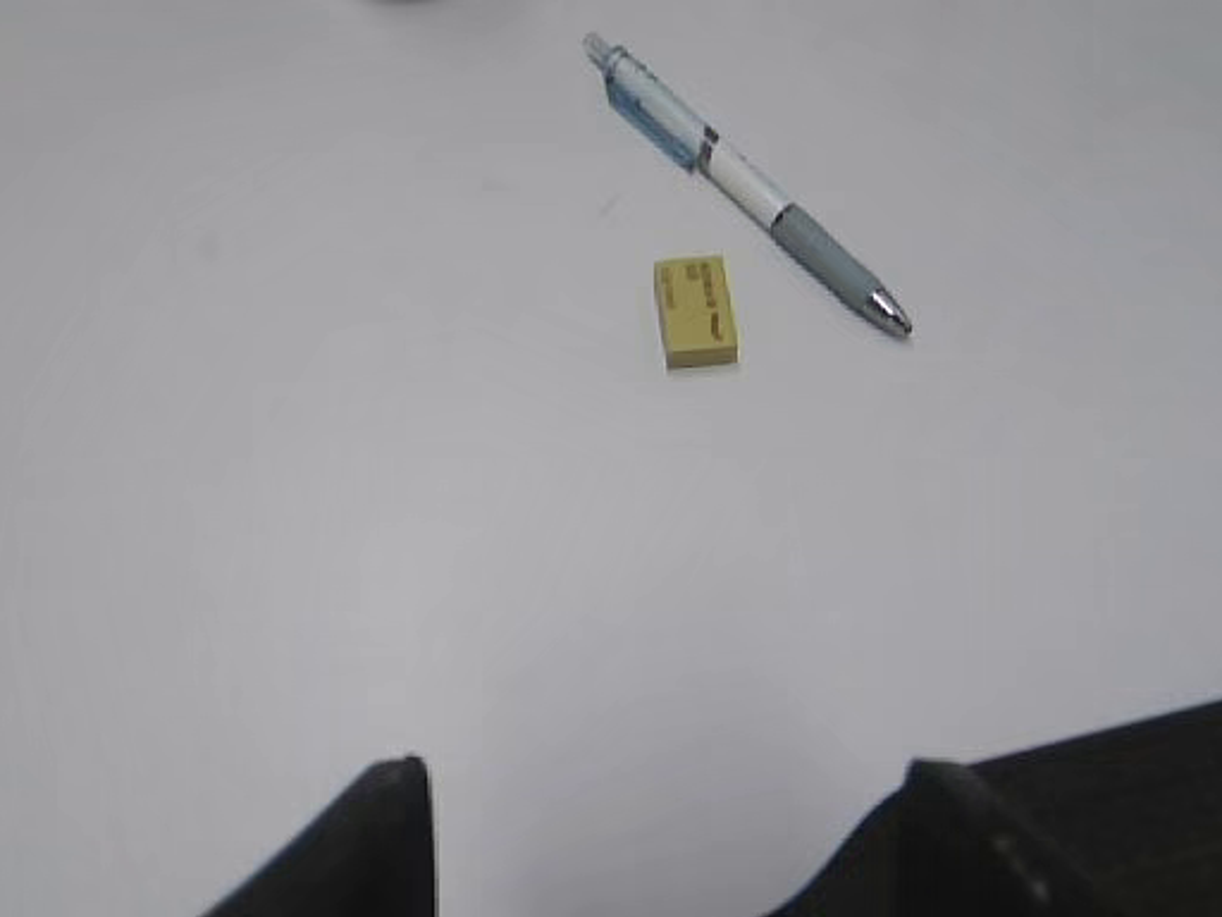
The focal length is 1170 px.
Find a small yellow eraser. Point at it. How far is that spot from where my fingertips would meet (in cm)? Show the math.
Where the fingertips would meet: at (657, 839), depth ≈ 12.0 cm
Small yellow eraser: at (695, 316), depth ≈ 35.3 cm
Forward = object depth − fingertip depth = 35.3 − 12.0 = 23.3 cm
Right of the fingertips ≈ 1.6 cm
Down from the fingertips ≈ -9.6 cm
Straight-line distance = √(forward² + right² + down²) = √(23.3² + 1.6² + (-9.6)²) = 25.3 cm
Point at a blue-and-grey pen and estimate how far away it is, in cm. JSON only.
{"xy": [741, 182], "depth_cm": 37.6}
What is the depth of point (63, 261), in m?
0.361
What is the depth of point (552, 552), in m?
0.335
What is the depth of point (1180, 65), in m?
0.410
